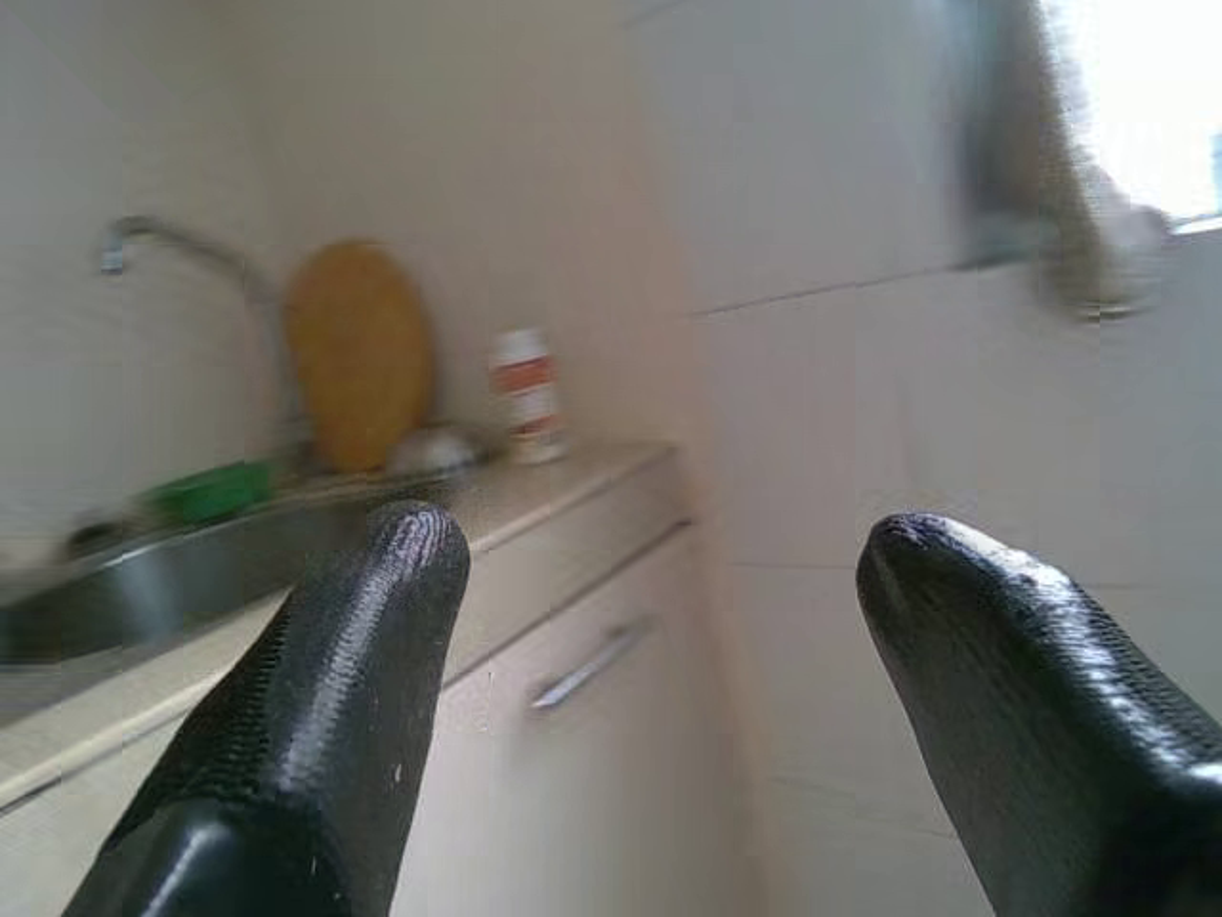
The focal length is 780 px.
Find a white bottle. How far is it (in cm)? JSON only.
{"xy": [524, 367], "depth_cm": 76.3}
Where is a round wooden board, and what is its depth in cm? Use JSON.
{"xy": [358, 329], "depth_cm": 90.3}
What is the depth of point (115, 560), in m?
0.774
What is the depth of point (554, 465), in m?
0.767
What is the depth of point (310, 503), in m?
0.843
